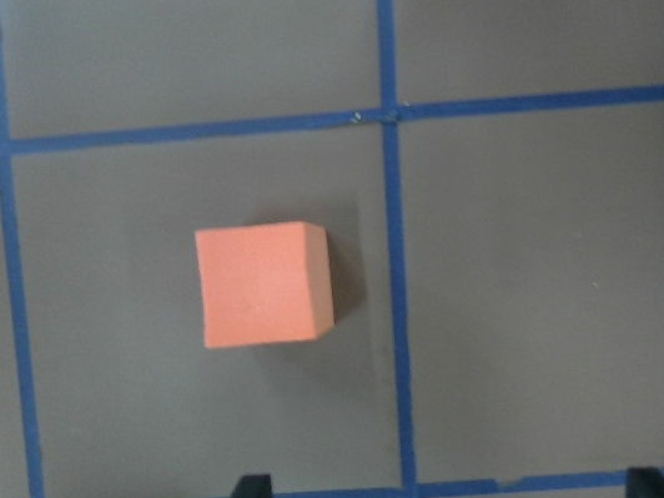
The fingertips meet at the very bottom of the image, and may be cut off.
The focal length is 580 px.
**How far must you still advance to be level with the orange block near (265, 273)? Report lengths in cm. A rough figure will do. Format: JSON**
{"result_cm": 15}

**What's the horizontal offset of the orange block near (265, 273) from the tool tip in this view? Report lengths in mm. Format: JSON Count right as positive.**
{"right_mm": -84}

